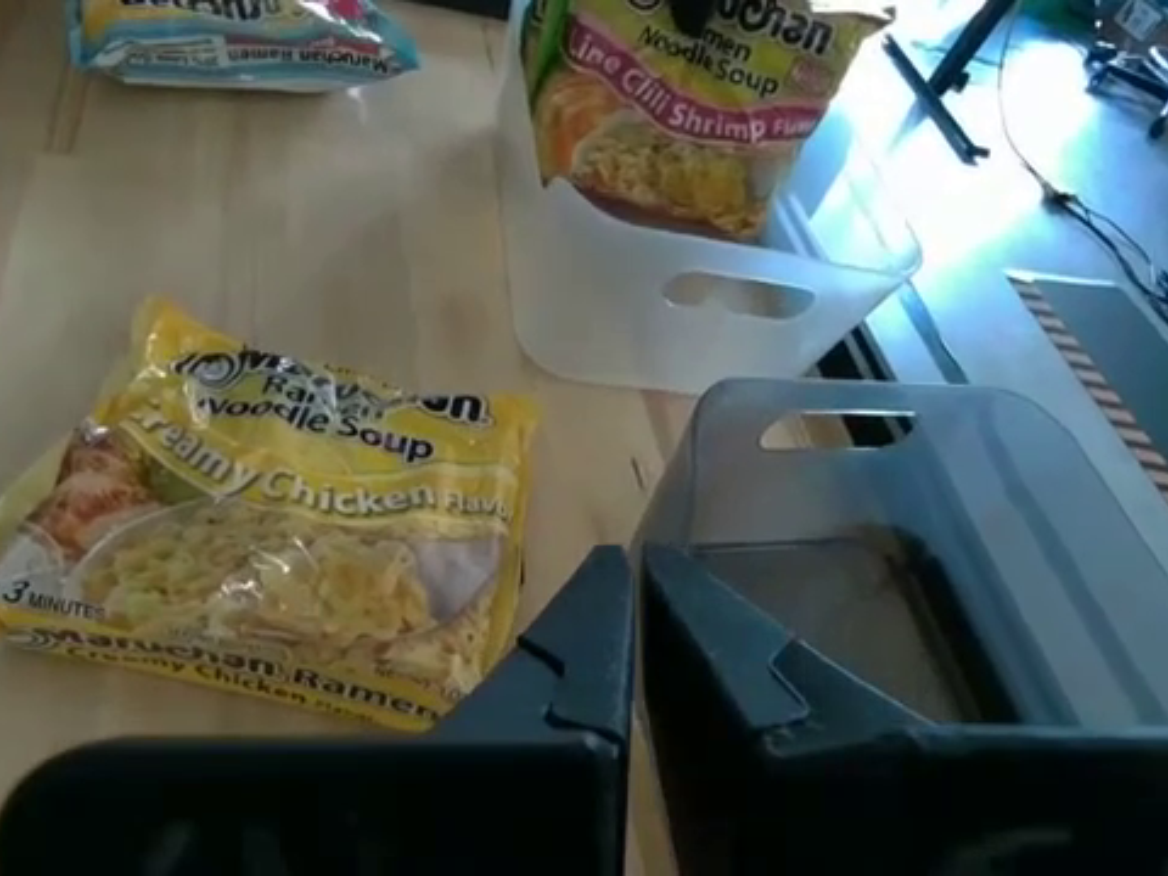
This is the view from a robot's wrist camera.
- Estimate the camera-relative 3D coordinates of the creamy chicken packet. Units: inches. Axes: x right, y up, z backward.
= [-3.1, -1.0, -7.6]
